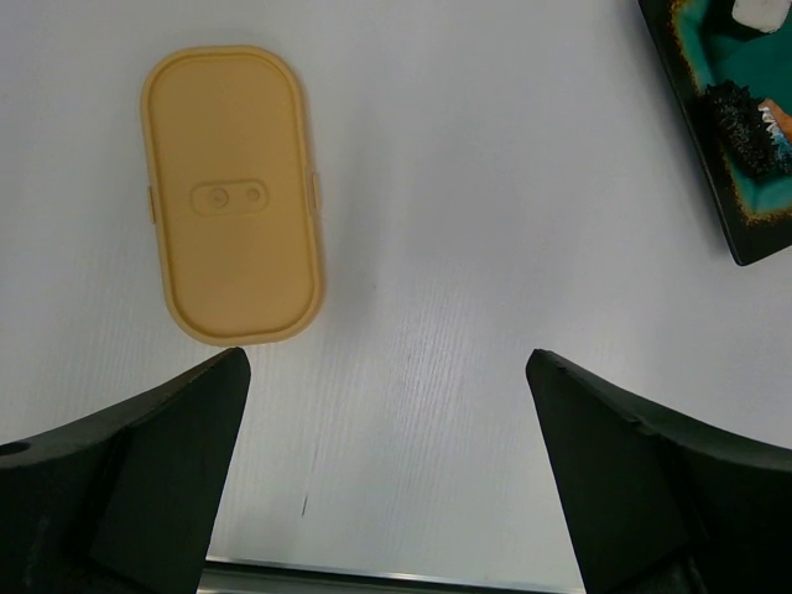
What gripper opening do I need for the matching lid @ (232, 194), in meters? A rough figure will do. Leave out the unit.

0.10

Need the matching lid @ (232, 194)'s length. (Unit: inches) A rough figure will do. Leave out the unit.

7

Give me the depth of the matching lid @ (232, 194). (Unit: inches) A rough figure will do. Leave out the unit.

12

